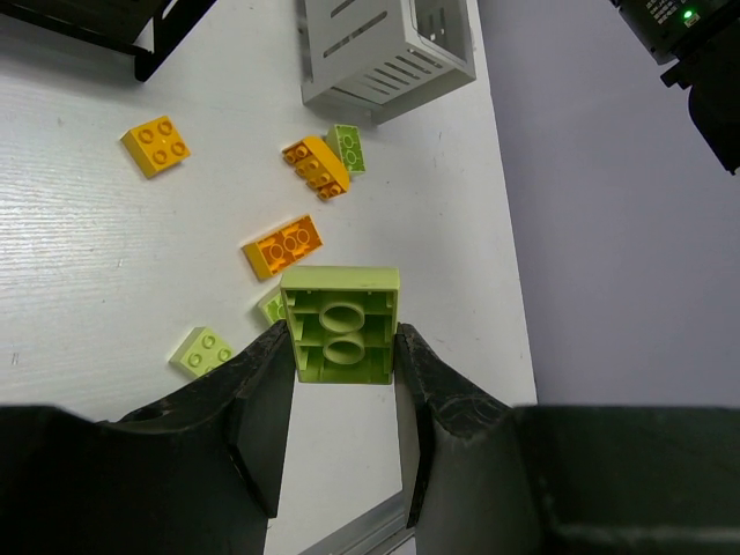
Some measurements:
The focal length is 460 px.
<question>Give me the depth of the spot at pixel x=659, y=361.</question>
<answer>Roughly 64.5 centimetres.</answer>
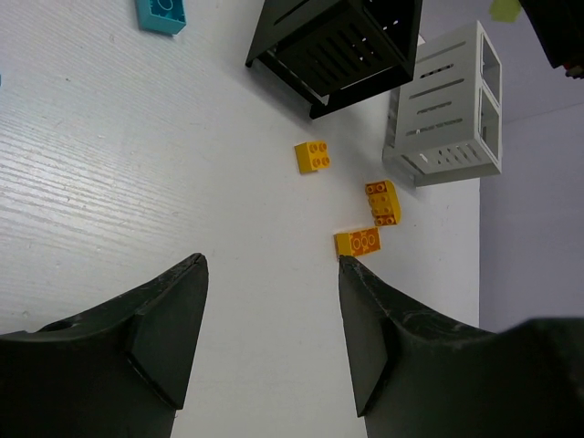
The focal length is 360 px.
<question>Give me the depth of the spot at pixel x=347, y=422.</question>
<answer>Roughly 42.7 centimetres.</answer>
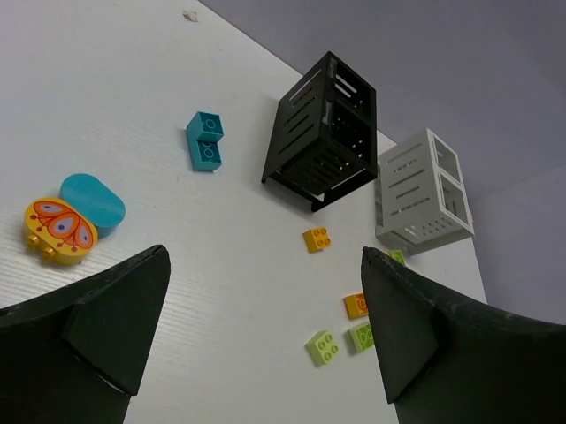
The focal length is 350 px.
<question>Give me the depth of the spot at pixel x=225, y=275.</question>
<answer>Roughly 42.4 centimetres.</answer>
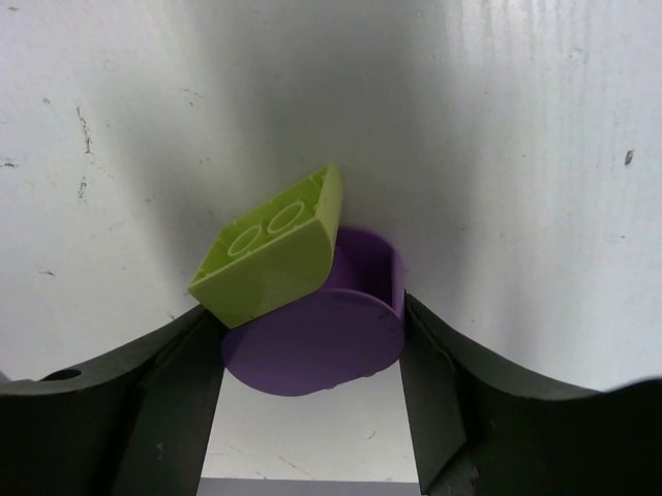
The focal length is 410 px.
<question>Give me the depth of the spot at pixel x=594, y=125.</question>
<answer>Roughly 10.6 centimetres.</answer>
